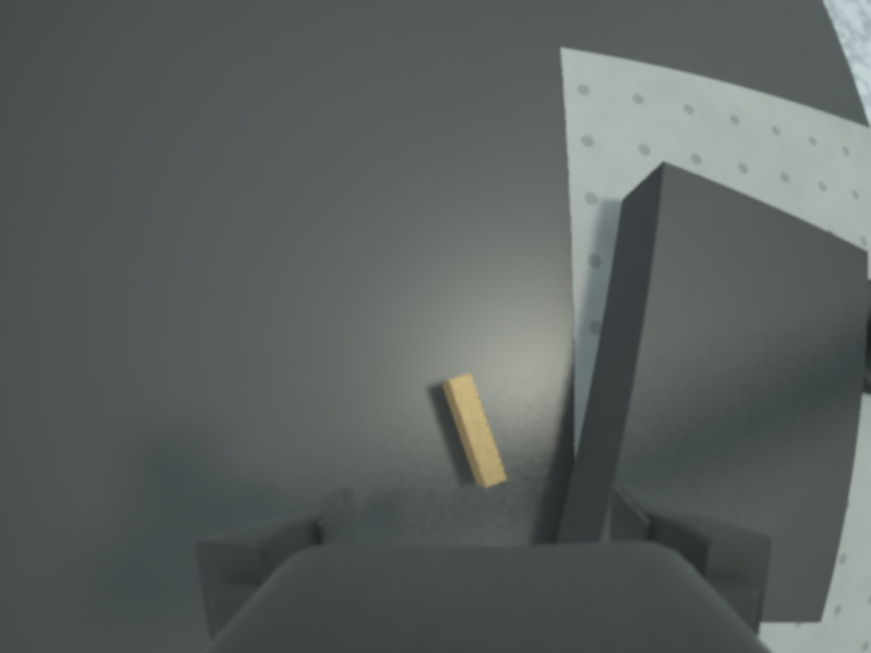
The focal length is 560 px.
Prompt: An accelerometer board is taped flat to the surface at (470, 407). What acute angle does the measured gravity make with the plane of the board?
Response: 90 degrees.

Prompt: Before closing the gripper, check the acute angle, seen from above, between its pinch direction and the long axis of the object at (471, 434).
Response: 71 degrees.

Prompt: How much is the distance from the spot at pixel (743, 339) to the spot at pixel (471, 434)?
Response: 15.3 cm.

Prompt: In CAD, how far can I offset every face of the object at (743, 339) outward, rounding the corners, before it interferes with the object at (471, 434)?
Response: 4.3 cm.

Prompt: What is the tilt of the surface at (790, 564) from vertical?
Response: 90 degrees.

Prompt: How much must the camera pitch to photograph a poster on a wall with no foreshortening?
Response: 79 degrees.

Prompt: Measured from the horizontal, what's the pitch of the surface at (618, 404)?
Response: 90 degrees.

